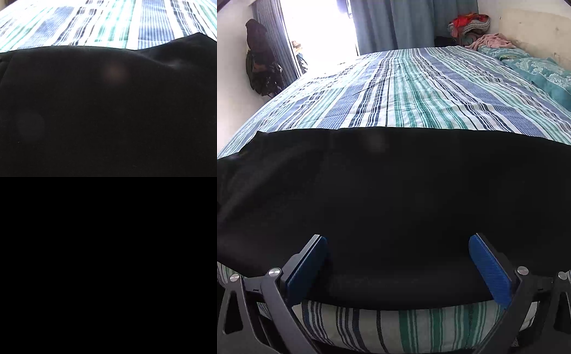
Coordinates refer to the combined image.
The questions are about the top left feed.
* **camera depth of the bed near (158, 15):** 14 in
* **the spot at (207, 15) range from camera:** 14 in
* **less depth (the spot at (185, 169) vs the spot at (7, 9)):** The spot at (185, 169)
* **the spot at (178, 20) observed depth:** 13 in
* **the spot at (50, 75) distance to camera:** 6 in
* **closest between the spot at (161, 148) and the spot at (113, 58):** The spot at (161, 148)
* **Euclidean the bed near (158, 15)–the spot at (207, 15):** 5 in
